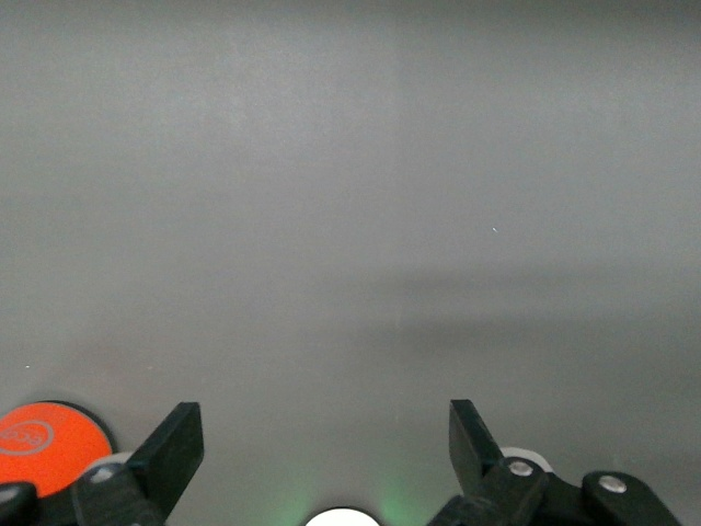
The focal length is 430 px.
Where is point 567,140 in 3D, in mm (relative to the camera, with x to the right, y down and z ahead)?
(290, -172, 572)

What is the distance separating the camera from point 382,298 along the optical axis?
61.8cm

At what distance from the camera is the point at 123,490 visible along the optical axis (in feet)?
0.342

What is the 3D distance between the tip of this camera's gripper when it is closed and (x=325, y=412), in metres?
0.522

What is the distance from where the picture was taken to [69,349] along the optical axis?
629 millimetres

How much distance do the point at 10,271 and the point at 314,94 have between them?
0.499 meters

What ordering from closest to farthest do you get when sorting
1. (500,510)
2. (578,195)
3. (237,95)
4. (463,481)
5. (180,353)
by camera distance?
(500,510), (463,481), (237,95), (578,195), (180,353)

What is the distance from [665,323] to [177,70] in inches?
30.70

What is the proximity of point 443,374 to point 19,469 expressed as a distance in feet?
1.946

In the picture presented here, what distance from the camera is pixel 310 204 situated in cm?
58.6

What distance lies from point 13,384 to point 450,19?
2.670 ft

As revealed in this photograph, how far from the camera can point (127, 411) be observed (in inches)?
25.71

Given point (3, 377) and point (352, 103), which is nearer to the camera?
point (352, 103)

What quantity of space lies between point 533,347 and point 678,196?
0.958ft

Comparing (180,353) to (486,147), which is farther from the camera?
(180,353)

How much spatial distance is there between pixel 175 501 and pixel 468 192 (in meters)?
0.533

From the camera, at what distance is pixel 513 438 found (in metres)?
0.674

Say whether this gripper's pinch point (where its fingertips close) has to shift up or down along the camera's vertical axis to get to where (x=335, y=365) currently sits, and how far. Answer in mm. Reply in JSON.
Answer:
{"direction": "down", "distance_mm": 85}

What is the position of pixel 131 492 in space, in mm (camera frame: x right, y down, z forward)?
(-55, 55, 103)

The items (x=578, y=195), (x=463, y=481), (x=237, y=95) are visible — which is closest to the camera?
(x=463, y=481)

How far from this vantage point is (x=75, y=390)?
644 millimetres

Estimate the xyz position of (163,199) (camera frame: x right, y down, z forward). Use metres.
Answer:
(-0.262, -0.093, 0.582)

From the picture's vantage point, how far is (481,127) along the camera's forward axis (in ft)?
1.858

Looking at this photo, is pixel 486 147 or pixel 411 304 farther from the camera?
pixel 411 304

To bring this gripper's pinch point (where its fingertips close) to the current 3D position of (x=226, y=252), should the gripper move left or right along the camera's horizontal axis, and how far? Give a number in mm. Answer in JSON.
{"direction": "left", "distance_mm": 170}

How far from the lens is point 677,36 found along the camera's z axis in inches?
21.42

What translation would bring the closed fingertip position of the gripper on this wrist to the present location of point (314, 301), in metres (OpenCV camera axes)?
(-0.046, -0.013, 0.454)
